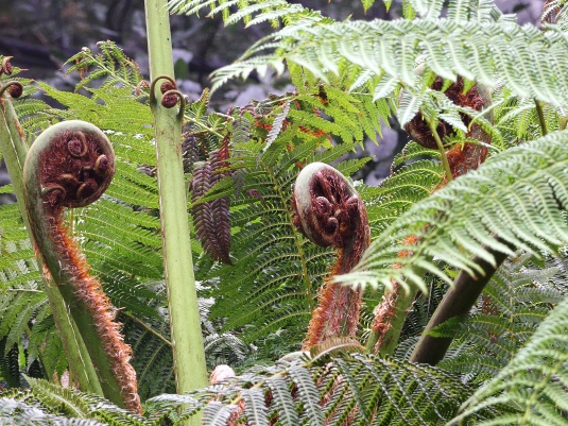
<question>Of the two, the hairy fern stem at pixel (46, 198) and the drooping fern frond at pixel (450, 61), which is closest to the camera?</question>
<answer>drooping fern frond</answer>
<question>Please give distance of the green fern stalk at pixel (15, 166) from the hairy fern stem at pixel (46, 198). Report lengths in m.</question>
<answer>0.12</answer>
<question>Give me the range from the camera to the green fern stalk at pixel (15, 166). Report lengths in m.</question>
<answer>1.77</answer>
